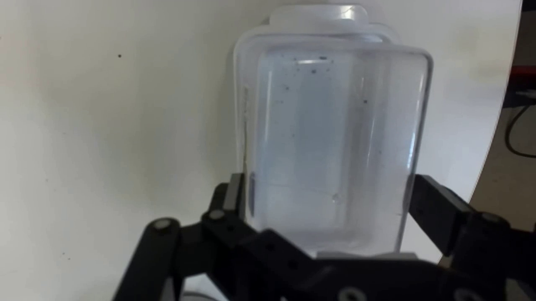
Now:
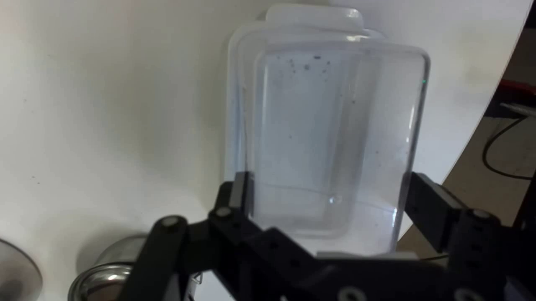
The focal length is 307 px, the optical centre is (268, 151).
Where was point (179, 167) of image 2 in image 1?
hidden
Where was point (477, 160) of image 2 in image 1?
[501, 148]
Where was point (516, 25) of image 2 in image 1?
[512, 18]
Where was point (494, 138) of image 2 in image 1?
[513, 122]
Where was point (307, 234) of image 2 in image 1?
hidden
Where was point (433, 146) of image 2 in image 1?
[457, 148]
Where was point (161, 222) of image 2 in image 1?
on the gripper
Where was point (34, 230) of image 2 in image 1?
out of view
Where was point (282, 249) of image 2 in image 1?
on the gripper
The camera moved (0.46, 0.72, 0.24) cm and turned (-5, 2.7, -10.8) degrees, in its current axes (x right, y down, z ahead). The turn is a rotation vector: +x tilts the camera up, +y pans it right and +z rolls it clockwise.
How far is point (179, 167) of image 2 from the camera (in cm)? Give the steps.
Match in image 1: hidden, so can't triangulate
Estimated depth ≈ 23.4 cm
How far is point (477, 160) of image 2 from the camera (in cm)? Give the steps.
Match in image 1: (501, 148)
Lens distortion: small
With the camera's turn undone = (501, 148) rotated by (5, -2.7, 10.8) degrees = (478, 163)
Parallax in y = 163 − 160 = 3 px, too small to triangulate
Estimated depth ≈ 111.0 cm
